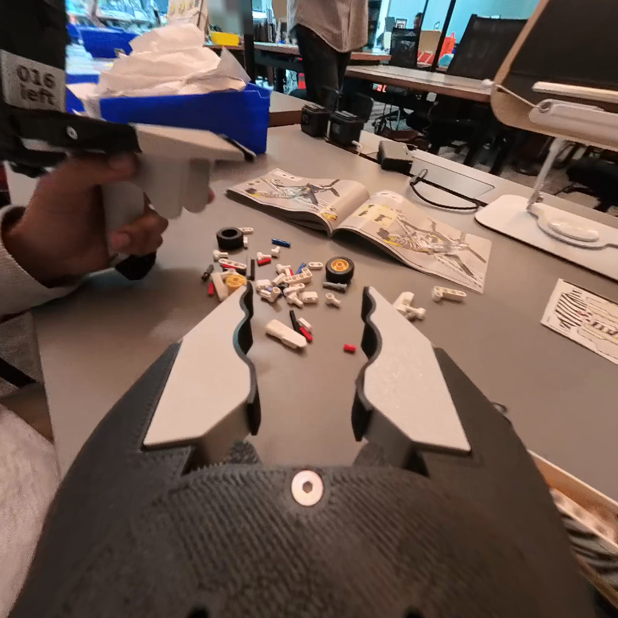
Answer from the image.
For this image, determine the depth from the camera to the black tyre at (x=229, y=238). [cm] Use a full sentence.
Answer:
From where the picture was taken, the black tyre at (x=229, y=238) is about 29.3 centimeters away.
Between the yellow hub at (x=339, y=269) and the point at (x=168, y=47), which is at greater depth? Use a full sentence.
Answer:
As for the yellow hub at (x=339, y=269) and the point at (x=168, y=47), the farther away is the point at (x=168, y=47).
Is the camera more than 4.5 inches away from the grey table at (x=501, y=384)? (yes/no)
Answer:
yes
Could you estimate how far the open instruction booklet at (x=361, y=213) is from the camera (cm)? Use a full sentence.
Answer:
From where the picture was taken, the open instruction booklet at (x=361, y=213) is about 33.6 centimeters away.
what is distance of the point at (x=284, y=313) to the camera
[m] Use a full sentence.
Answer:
The point at (x=284, y=313) is at a depth of 0.239 meters.
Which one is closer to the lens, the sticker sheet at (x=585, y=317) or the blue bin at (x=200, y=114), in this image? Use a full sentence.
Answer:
Between the sticker sheet at (x=585, y=317) and the blue bin at (x=200, y=114), the one closer to the camera is the sticker sheet.
